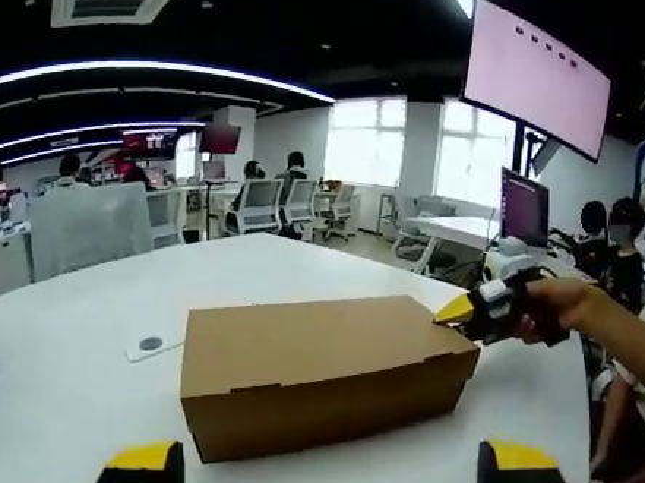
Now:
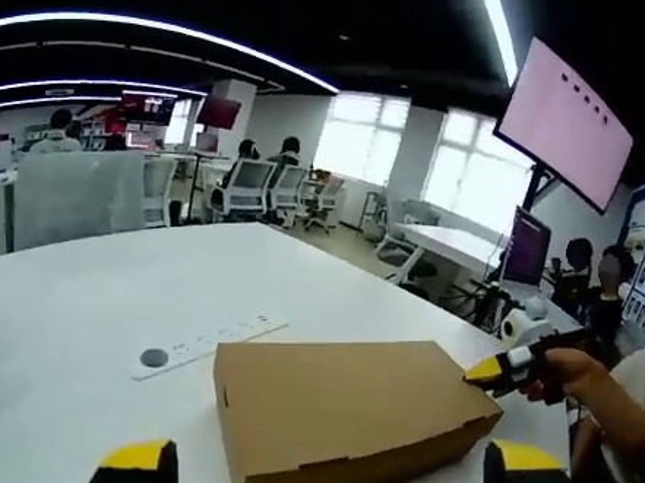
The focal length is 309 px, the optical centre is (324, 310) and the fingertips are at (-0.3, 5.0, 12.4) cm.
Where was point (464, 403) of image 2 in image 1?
[434, 343]
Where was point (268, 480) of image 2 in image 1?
[208, 406]
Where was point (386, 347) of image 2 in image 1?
[353, 302]
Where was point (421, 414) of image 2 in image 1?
[378, 351]
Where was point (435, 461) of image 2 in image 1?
[416, 409]
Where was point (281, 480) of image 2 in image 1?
[220, 409]
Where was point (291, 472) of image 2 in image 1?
[223, 396]
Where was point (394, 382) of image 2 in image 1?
[353, 327]
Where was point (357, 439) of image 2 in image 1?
[305, 372]
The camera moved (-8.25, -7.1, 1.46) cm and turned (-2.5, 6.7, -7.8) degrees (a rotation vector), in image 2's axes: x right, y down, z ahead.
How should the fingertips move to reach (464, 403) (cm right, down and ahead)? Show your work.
In image 1: (434, 343)
Lens distortion: too large to triangulate
Depth: about 31.0 cm
Right of the camera: about 15.7 cm
Down from the camera: about 10.3 cm
From the fingertips = (right, down, depth) - fingertips = (15.7, 10.3, 31.0) - (-0.3, 5.0, 12.4) = (16.0, 5.3, 18.6) cm
Would closing now pinch that exact spot? no
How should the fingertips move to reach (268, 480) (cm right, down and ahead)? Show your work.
In image 1: (208, 406)
Lens distortion: large, but it has little effect on this depth
Corrected for the turn = (208, 406) rotated by (2.5, -6.7, 7.8) degrees = (155, 377)
Parallax in x = 155 - 268 = -113 px
Pixels from centre = 155 - 324 = -169 px
Depth = (focal length * move right - pixels from centre * move ahead) / parallax = (309 * (-8.25) - (-169) * 1.46) / (-113) = (-2549.25 - (-246.74)) / (-113) = -2302.51 / (-113) = 20.4 cm
Right of the camera: about -4.2 cm
Down from the camera: about 12.7 cm
From the fingertips = (right, down, depth) - fingertips = (-4.2, 12.7, 20.4) - (-0.3, 5.0, 12.4) = (-3.9, 7.7, 8.0) cm
Would closing now pinch that exact spot? no
